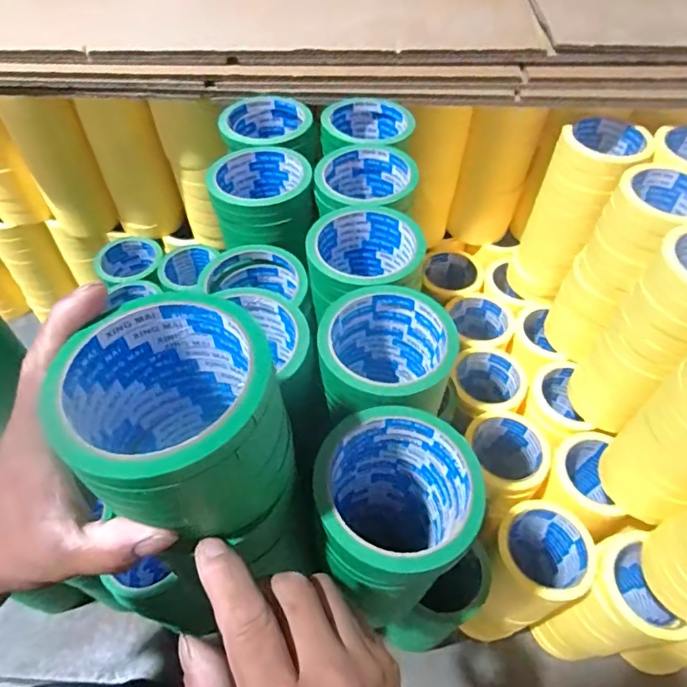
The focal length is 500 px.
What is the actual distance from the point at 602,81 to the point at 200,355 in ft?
1.741

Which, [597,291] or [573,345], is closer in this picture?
[597,291]

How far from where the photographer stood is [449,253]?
782 mm

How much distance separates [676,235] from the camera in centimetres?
45.9

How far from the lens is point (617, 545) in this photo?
1.719 feet

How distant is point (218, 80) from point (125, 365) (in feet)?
1.361

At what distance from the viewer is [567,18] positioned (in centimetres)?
58.1

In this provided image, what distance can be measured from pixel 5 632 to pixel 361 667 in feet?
2.176

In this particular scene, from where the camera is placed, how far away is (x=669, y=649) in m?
0.554

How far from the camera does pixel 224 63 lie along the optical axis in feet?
1.758

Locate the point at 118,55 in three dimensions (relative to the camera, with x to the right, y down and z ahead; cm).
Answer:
(-23.7, -30.4, 52.9)

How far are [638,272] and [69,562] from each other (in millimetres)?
527

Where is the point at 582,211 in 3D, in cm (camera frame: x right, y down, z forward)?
(28.2, -15.6, 59.2)

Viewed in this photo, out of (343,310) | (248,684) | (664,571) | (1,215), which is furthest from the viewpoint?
(1,215)

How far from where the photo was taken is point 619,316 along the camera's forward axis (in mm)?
530

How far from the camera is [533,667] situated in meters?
0.638

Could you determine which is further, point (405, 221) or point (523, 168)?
point (523, 168)

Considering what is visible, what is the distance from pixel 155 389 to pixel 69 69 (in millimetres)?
449

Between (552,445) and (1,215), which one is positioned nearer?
(552,445)

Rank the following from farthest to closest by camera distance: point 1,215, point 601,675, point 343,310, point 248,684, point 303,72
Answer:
point 1,215
point 601,675
point 303,72
point 343,310
point 248,684

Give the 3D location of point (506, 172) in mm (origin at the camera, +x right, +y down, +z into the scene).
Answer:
(219, -230, 674)

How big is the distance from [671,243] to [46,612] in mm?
857

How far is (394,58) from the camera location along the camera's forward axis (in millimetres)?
533
